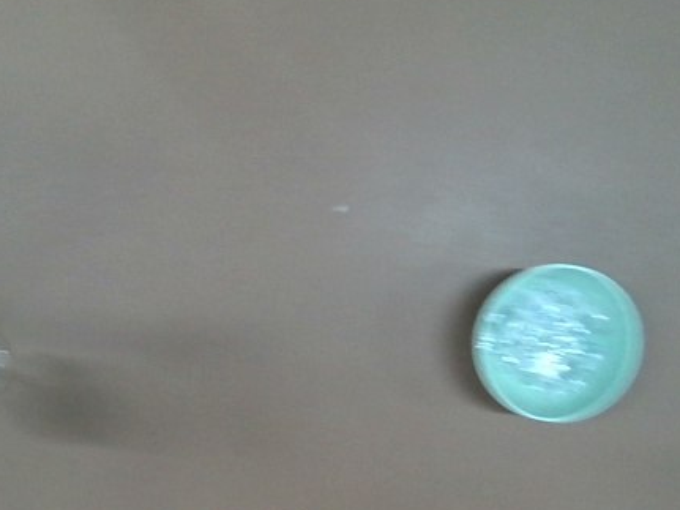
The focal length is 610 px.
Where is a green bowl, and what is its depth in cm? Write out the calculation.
Position in the image: (556, 341)
Edges: (472, 342), (642, 342)
Size in the image = 642 - 472 = 170 px
Actual size ≈ 14.6 cm
Depth = focal length · actual size / size in the image = 610 · 14.6 / 170 = 52.4 cm
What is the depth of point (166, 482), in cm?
59.1
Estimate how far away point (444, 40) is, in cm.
53.8
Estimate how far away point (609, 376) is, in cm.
53.3
